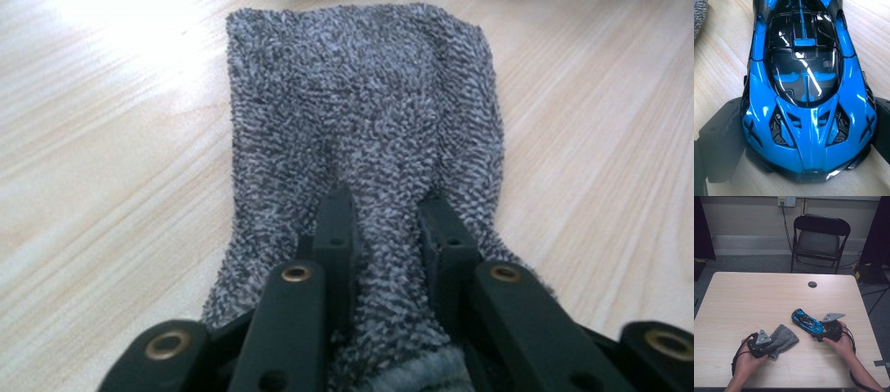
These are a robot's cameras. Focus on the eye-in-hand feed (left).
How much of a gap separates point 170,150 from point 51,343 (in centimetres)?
7.1

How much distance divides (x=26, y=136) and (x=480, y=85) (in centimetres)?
17.2

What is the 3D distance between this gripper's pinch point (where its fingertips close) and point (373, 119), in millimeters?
32

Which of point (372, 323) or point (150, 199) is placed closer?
point (372, 323)

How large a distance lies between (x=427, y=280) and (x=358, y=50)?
3.69 inches

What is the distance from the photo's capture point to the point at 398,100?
118 millimetres

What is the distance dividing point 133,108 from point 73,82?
3.4 centimetres

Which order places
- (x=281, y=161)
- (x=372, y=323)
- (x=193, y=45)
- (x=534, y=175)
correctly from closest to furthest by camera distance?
(x=372, y=323), (x=281, y=161), (x=534, y=175), (x=193, y=45)

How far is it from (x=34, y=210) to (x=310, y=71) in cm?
10.7

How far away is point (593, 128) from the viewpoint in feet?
0.478

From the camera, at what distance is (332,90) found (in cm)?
12.3

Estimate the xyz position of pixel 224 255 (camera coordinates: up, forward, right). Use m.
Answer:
(-0.017, 0.103, -0.036)

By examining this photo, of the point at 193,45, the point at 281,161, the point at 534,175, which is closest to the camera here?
the point at 281,161

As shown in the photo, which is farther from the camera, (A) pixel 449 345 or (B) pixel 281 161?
(B) pixel 281 161

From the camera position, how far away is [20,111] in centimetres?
14.3

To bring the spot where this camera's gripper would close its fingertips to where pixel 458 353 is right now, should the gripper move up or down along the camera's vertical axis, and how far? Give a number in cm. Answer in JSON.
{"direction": "down", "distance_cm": 2.8}

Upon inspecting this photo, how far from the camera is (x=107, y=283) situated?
0.110 m

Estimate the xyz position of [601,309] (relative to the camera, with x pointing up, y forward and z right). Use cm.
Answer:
(-3.5, 11.0, 7.9)

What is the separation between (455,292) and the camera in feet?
0.255

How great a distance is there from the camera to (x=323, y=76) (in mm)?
128

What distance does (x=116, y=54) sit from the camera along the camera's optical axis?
16.1 cm

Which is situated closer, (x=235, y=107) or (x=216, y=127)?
(x=235, y=107)

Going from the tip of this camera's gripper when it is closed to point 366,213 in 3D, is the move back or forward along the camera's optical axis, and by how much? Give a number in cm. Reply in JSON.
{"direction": "back", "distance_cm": 1.8}

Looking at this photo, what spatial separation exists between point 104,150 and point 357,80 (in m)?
0.100

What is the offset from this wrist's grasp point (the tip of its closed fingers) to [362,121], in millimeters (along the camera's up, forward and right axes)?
(32, 1, -5)

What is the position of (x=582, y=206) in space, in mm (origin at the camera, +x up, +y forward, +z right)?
(-4, 128, 85)

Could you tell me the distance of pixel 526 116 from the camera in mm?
148
